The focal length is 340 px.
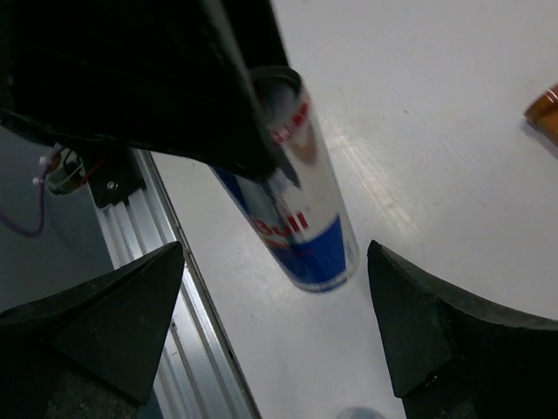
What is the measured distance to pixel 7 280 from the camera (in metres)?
0.47

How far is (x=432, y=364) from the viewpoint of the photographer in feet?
0.27

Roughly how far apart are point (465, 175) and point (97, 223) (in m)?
0.44

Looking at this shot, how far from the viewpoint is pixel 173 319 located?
37.8cm

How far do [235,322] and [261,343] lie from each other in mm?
35

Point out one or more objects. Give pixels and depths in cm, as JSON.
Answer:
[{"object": "shelf", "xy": [453, 175], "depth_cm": 33.0}]

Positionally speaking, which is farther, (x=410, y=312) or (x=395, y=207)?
(x=395, y=207)

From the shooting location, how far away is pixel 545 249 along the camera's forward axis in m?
0.29

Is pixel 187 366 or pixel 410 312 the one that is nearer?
pixel 410 312

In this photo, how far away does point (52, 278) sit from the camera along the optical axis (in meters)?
0.44

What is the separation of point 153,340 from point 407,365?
0.08m

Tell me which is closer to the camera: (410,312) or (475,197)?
(410,312)

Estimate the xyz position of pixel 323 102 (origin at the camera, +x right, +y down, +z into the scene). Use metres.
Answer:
(0.042, -0.120, 0.392)

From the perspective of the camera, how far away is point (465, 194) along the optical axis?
0.32 meters

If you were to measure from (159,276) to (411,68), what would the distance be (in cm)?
35.6

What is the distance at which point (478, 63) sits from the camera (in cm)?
35.2

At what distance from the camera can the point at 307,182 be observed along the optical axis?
0.15 m

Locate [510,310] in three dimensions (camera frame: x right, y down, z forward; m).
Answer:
(0.051, 0.023, 0.076)
